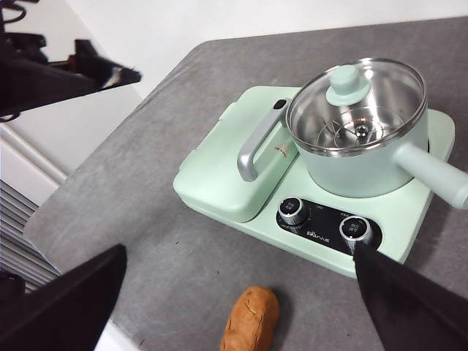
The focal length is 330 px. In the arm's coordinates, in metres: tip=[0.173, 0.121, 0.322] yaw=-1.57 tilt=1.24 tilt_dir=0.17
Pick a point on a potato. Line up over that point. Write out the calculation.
Potato: at (249, 329)
Spot straight below the gripper: below the picture
Gap right in the picture ≈ -0.109 m
Gap up in the picture ≈ 0.085 m
Picture right, in the arm's axes = (cos(yaw), sin(yaw)) = (cos(-1.57), sin(-1.57)) = (0.001, -1.000)
Picture up, in the arm's axes = (-sin(yaw), cos(yaw)) = (1.000, 0.001)
Move = gap right × picture right + gap up × picture up = -0.109 × (0.001, -1.000) + 0.085 × (1.000, 0.001) = (0.085, 0.109) m
New position = tip + move = (0.173, 0.121) + (0.085, 0.109) = (0.258, 0.230) m
Distance to move = √(0.085² + 0.109²) = 0.138 m
Lined up before moving (within 0.02 m)? 0.138 ≥ 0.02, so no
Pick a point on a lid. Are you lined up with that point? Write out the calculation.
Lid: at (364, 102)
Spot straight below the gripper: below the picture
Gap right in the picture ≈ 0.088 m
Gap up in the picture ≈ 0.266 m
Picture right, in the arm's axes = (cos(yaw), sin(yaw)) = (cos(-1.57), sin(-1.57)) = (0.001, -1.000)
Picture up, in the arm's axes = (-sin(yaw), cos(yaw)) = (1.000, 0.001)
Move = gap right × picture right + gap up × picture up = 0.088 × (0.001, -1.000) + 0.266 × (1.000, 0.001) = (0.266, -0.088) m
New position = tip + move = (0.173, 0.121) + (0.266, -0.088) = (0.439, 0.033) m
Distance to move = √(0.266² + (-0.088)²) = 0.280 m
Lined up (within 0.02 m)? 0.280 ≥ 0.02, so no
